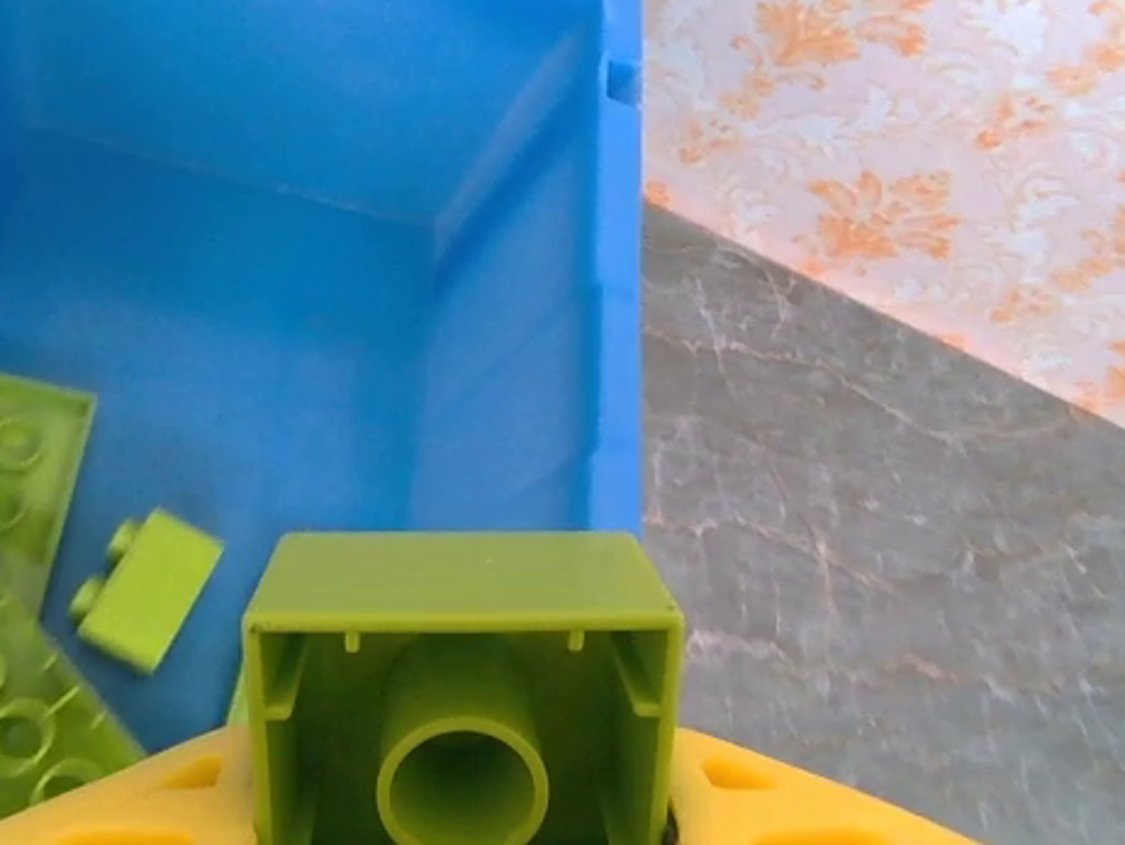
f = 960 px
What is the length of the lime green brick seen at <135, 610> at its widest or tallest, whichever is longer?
~1.3 in
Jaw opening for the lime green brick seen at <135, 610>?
~0.8 in
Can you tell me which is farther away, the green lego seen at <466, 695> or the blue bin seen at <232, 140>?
the blue bin
